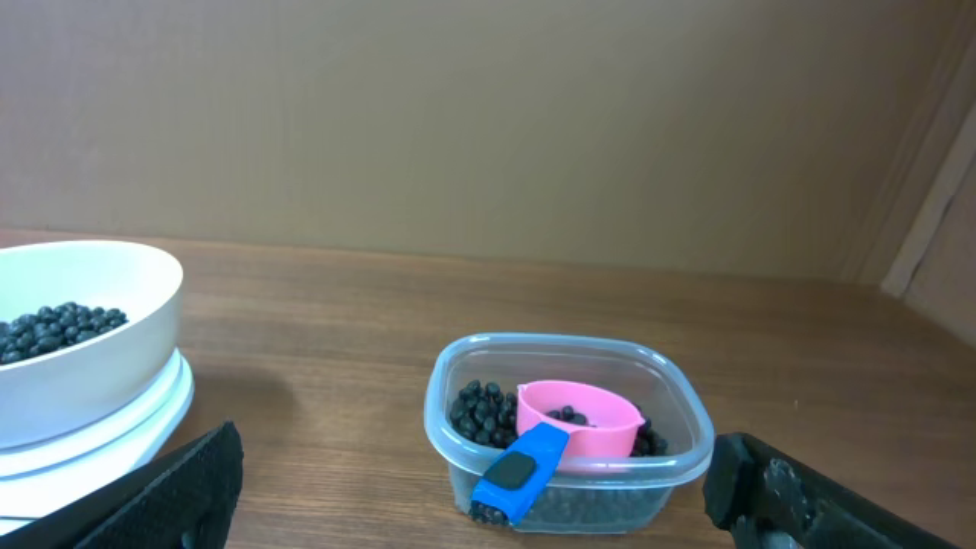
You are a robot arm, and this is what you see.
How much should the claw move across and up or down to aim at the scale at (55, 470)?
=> 23.8 centimeters left and 14.1 centimeters down
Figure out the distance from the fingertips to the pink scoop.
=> 18.8 centimeters
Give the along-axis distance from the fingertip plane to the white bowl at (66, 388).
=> 13.4 centimeters
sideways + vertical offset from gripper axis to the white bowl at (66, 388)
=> 21.8 centimeters left and 8.9 centimeters down
